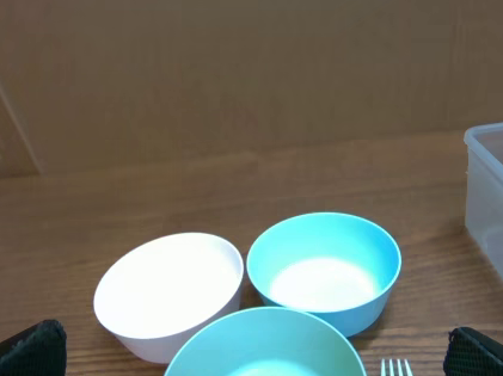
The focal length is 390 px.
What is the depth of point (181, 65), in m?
0.548
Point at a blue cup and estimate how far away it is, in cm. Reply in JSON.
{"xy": [325, 256], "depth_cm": 37.0}
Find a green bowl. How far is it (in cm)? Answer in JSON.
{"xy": [270, 363], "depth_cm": 27.3}
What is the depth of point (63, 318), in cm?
35.5
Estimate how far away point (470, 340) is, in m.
0.086
